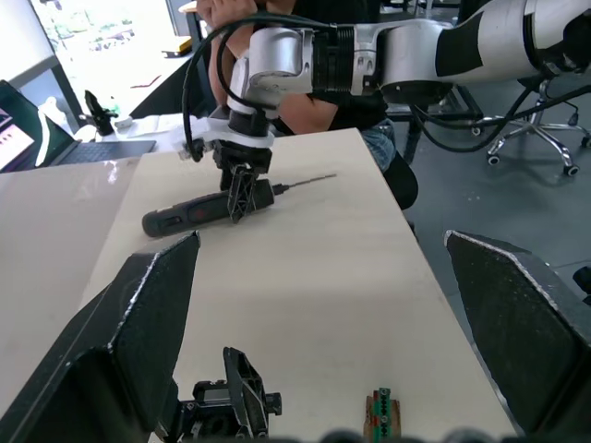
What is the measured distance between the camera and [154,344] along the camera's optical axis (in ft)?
0.24

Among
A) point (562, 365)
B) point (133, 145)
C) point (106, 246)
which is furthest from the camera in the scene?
point (133, 145)

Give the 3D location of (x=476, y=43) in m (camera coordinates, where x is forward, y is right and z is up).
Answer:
(0.293, 0.148, 0.143)

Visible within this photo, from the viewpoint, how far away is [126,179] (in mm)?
596

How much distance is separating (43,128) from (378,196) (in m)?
0.97

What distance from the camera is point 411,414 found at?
0.28m

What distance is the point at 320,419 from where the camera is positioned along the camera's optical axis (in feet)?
0.94

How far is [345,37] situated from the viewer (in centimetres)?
34.0

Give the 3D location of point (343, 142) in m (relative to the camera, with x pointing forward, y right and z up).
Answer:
(0.619, 0.085, 0.130)

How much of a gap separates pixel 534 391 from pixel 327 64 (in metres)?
0.34

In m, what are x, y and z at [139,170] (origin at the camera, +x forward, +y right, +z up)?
(0.612, -0.259, 0.083)

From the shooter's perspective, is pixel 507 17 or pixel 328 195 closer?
pixel 507 17

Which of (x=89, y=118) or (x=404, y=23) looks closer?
(x=404, y=23)

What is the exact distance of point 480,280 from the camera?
83 mm

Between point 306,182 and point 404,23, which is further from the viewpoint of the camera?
point 306,182

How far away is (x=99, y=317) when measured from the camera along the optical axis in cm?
6.3

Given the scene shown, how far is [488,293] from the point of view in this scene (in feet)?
0.26

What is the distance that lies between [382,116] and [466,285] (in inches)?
34.02

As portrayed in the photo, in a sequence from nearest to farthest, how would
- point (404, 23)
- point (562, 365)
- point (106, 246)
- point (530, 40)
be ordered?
1. point (562, 365)
2. point (530, 40)
3. point (404, 23)
4. point (106, 246)

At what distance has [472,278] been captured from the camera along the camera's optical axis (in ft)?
0.29

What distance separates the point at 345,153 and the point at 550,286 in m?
0.53

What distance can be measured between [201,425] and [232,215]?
0.27m
